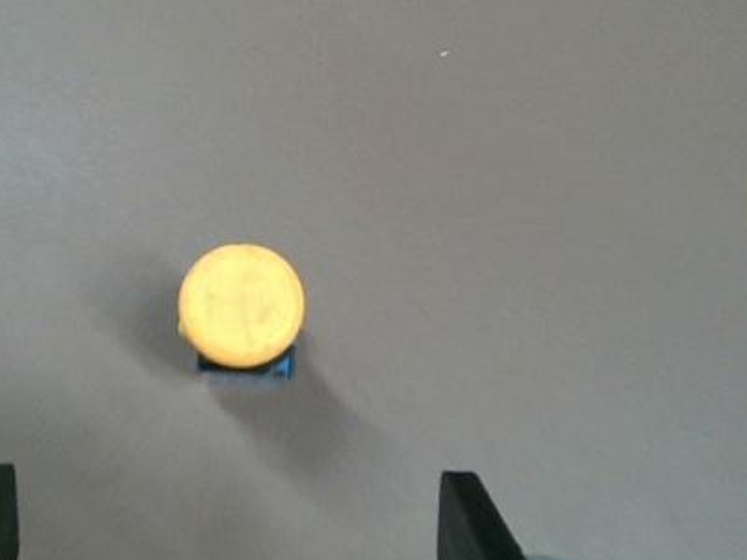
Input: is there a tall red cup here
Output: no
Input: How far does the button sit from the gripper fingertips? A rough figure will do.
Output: I'd put it at 7 centimetres.
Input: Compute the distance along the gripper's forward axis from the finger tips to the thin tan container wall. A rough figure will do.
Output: I don't see a thin tan container wall.
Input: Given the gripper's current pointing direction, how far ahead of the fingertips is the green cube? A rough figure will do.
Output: I can't see the green cube here.
